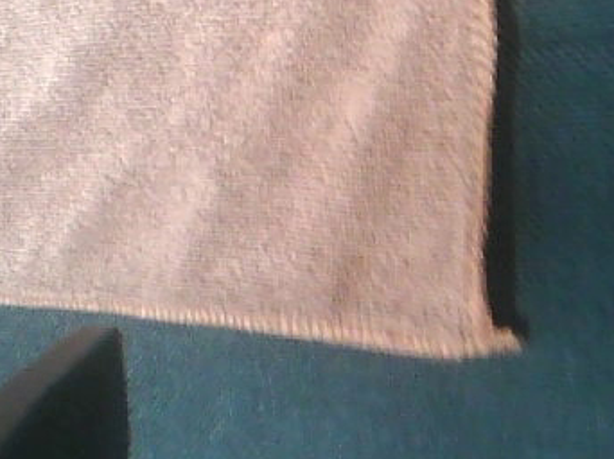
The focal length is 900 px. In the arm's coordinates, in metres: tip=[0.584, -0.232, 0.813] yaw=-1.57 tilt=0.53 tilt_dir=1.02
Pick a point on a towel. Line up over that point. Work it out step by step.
Towel: pixel (171, 27)
Going straight down, the gripper lands at: (524, 284)
Offset right in the image ≈ -0.088 m
Offset up in the image ≈ 0.052 m
Image right, in the arm's axes = (cos(yaw), sin(yaw)) = (cos(-1.57), sin(-1.57)) = (0.001, -1.000)
Image up, in the arm's axes = (-sin(yaw), cos(yaw)) = (1.000, 0.001)
Move = offset right * image right + offset up * image up = -0.088 * (0.001, -1.000) + 0.052 * (1.000, 0.001) = (0.052, 0.088) m
New position = tip + move = (0.584, -0.232) + (0.052, 0.088) = (0.636, -0.144) m
Distance to move = sqrt(0.052^2 + 0.088^2) = 0.102 m
Lined up before moving (within 0.02 m)? 0.102 >= 0.02, so no
